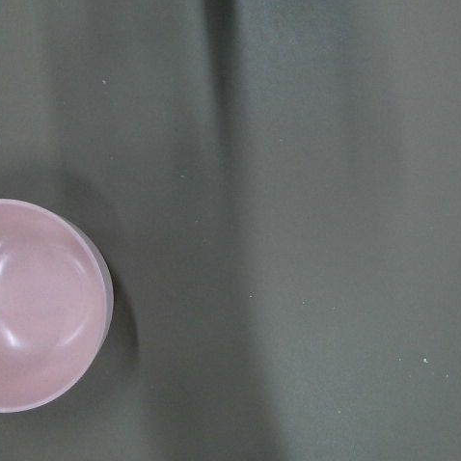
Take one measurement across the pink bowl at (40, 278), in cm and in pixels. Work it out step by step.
Actual size: about 12.5 cm
Edges: (41, 207), (41, 404)
Size in the image = 404 - 207 = 197 px
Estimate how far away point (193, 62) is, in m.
0.332
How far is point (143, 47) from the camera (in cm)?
33.3
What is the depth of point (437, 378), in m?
0.330
